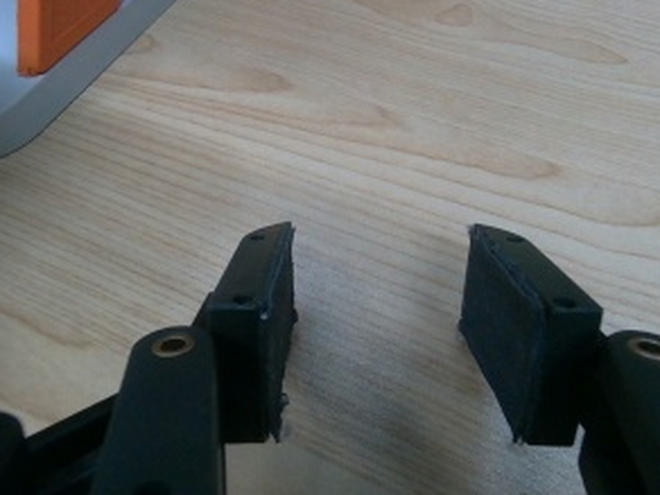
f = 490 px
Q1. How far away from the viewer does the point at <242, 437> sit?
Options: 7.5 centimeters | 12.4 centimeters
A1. 7.5 centimeters

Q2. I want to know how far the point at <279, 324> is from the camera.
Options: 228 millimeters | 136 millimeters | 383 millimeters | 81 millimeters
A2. 81 millimeters

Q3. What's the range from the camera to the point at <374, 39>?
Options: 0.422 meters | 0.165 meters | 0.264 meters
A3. 0.165 meters

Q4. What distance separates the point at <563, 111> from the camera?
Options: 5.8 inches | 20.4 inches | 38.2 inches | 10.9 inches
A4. 5.8 inches

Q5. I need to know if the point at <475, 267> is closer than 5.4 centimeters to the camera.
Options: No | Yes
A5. No

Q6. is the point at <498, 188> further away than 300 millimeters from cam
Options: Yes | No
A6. No

